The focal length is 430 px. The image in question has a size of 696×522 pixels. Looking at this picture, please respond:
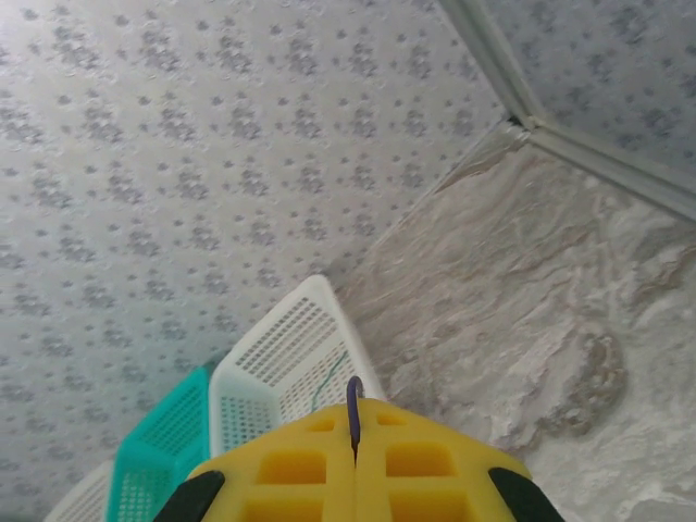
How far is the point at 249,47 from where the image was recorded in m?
0.528

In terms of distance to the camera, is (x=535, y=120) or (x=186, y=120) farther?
(x=535, y=120)

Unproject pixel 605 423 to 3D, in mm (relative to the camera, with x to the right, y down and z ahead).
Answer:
(234, 149, 385)

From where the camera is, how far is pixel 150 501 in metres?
0.725

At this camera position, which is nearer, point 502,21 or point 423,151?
point 502,21

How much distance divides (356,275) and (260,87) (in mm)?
332

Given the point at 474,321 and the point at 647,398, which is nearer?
the point at 647,398

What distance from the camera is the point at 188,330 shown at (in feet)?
2.387

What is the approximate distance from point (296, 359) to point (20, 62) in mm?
516

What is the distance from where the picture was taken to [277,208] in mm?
659

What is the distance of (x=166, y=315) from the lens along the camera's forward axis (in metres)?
0.699

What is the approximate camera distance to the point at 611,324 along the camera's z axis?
42.3cm

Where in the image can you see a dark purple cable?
(353, 395)

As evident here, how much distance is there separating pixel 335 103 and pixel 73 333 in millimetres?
536

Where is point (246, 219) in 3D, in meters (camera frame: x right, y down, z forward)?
(-0.158, -0.065, 0.652)

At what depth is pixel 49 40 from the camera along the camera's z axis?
462mm

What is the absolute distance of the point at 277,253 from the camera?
2.307 ft

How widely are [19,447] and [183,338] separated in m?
0.358
